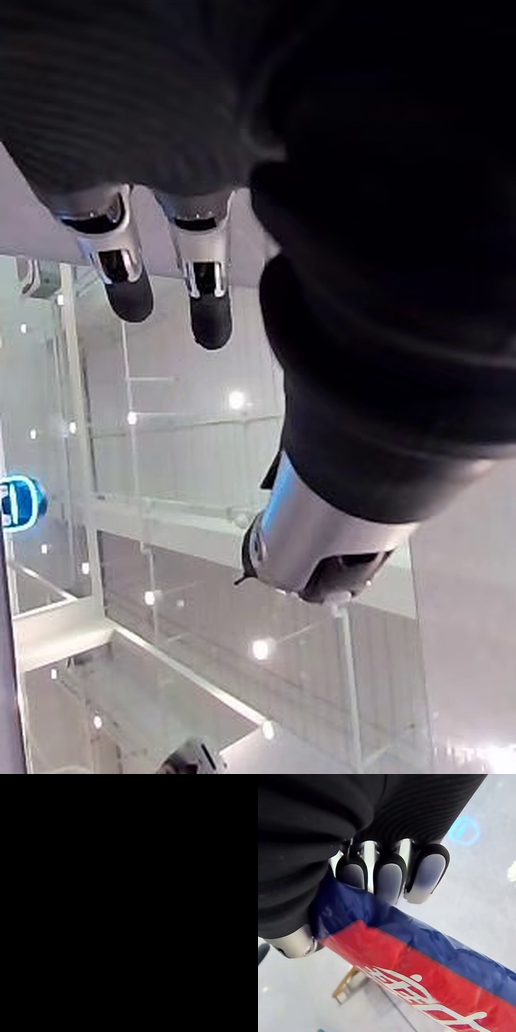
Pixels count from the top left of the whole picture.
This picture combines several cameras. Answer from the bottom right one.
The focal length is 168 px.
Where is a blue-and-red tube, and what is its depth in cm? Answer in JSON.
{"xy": [429, 977], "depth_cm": 7.3}
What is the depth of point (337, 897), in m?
0.076
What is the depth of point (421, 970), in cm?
7.3
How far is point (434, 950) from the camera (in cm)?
7.4
